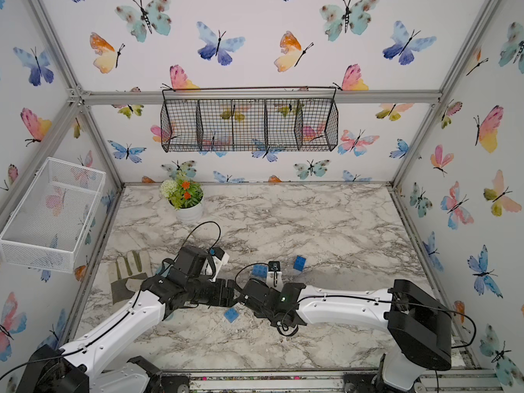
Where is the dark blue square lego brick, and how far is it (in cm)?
(300, 262), 95.6 cm
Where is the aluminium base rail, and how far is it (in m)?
(470, 390), 0.763 m
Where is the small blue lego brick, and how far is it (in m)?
(232, 313), 0.871 m
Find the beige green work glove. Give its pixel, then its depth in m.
(131, 270), 0.968 m
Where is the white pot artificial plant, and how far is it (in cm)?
(186, 198), 99.0 cm
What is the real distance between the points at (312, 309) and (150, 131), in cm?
84.7
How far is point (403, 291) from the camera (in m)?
0.47
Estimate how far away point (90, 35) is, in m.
0.83
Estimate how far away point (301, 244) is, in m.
1.05
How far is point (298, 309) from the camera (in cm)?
57.5
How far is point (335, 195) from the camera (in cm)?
119.6
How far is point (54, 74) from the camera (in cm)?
86.5
